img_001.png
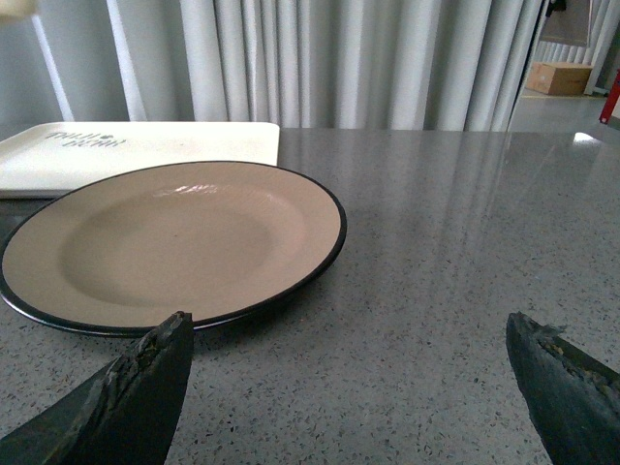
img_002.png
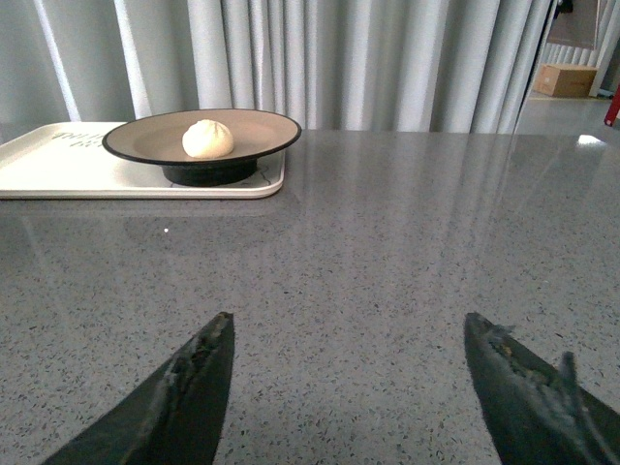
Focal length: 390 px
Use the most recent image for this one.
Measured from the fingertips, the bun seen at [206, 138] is 38.0 centimetres away.
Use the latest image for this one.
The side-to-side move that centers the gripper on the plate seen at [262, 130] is 7.2 centimetres left.
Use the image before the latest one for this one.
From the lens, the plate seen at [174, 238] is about 31.2 centimetres away.
